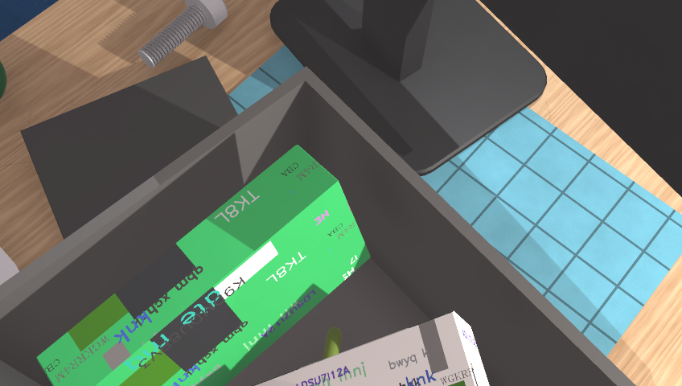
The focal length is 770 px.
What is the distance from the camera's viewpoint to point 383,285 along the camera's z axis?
1.981 ft

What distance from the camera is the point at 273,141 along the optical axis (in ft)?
1.70

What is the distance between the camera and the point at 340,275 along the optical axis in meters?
0.49

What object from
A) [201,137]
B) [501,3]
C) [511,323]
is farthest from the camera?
[201,137]

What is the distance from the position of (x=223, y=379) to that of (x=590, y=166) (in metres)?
0.36

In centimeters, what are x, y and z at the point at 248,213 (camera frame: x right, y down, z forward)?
(-5.1, 1.1, 42.7)

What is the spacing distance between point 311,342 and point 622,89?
284 mm

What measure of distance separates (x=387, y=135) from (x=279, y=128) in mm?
165

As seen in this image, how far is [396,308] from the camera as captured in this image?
1.955 ft

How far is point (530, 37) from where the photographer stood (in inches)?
20.72

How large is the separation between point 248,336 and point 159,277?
0.231 feet

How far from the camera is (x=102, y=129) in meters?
0.64

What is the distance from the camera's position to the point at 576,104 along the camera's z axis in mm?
685

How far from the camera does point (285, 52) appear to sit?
70.0cm

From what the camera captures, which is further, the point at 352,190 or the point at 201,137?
the point at 201,137

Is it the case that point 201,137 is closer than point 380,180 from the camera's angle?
No

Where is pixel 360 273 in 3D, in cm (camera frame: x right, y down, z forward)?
(1.5, 6.4, 60.7)

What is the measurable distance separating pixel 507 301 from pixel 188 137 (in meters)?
0.31

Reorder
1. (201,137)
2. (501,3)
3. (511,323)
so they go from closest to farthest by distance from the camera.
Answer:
(511,323) < (501,3) < (201,137)

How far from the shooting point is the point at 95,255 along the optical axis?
0.46 meters

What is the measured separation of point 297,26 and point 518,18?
0.784 feet

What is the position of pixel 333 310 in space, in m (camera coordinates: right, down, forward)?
(-0.006, 0.091, 0.594)
